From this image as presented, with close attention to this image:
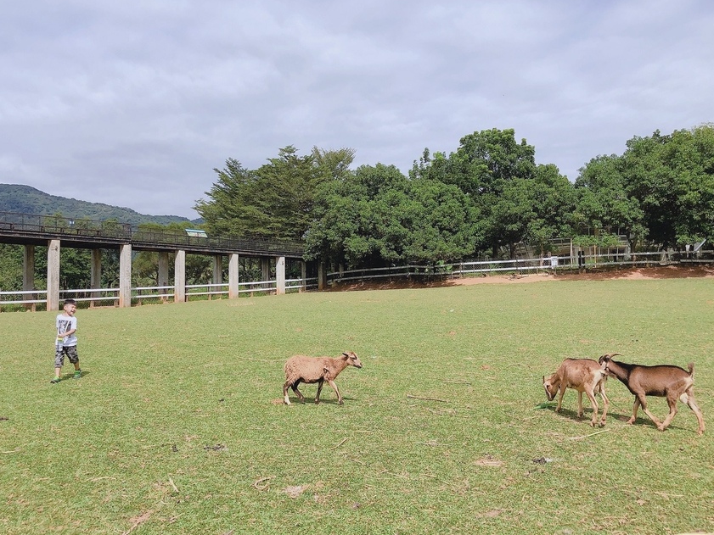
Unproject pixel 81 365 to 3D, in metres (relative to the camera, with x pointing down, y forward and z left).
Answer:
(1.82, 8.83, 5.09)

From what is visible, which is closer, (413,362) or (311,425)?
(311,425)

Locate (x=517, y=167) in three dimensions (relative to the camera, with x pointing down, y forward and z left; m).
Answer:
(-8.04, 40.61, -12.81)

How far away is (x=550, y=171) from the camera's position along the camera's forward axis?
35484mm

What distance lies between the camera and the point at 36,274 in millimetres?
49302

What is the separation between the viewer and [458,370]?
8327 mm

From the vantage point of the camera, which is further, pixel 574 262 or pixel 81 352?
pixel 574 262

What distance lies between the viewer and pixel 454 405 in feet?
20.2

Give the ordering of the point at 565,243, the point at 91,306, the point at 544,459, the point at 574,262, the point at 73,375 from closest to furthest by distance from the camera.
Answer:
1. the point at 544,459
2. the point at 73,375
3. the point at 91,306
4. the point at 574,262
5. the point at 565,243

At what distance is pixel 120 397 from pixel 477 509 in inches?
197

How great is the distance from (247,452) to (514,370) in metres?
5.23

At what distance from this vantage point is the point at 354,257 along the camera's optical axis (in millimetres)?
38406

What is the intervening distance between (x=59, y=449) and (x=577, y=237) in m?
33.5

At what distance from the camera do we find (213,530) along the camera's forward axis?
3131 mm

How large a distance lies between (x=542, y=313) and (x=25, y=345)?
582 inches

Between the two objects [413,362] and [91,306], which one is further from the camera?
[91,306]

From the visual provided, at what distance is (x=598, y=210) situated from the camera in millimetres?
31925

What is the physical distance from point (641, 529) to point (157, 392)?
18.9ft

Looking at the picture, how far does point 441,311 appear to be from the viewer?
18.4m

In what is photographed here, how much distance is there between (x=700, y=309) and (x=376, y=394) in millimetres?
14068

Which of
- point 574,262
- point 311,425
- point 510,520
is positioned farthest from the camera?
point 574,262

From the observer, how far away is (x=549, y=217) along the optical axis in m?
34.8

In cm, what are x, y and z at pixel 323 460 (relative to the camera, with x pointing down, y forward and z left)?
(169, 430, 30)
